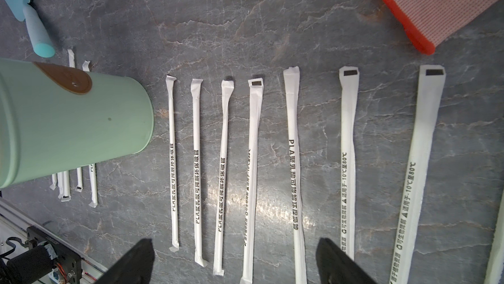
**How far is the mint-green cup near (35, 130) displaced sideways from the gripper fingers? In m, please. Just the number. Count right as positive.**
-0.160

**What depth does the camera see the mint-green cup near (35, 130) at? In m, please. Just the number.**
0.154

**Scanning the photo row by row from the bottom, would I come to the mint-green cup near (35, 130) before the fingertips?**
no

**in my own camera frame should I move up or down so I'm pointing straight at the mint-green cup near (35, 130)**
up

